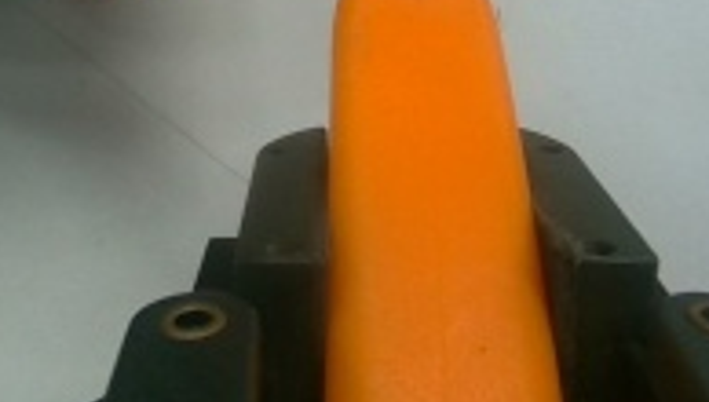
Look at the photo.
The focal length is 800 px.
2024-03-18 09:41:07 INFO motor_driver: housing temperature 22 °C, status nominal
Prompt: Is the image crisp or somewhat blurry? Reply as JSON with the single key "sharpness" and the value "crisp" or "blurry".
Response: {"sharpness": "blurry"}

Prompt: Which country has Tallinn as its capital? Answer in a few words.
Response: Estonia

Prompt: What's the spatial distance between the orange handle located at <425, 78> and the spot at <652, 396>, in millimeters?
Response: approximately 44 mm

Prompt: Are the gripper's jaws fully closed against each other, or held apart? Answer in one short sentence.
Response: The jaws are held apart, with an object between them.

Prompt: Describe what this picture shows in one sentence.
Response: A smooth orange object sits between the two dark jaws of a gripper, above a plain grey surface.

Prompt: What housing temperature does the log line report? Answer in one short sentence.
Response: The log reports a housing temperature of 22 °C.

Prompt: At what distance from the camera does the spot at <243, 345> appear, in millimeters?
Response: approximately 68 mm

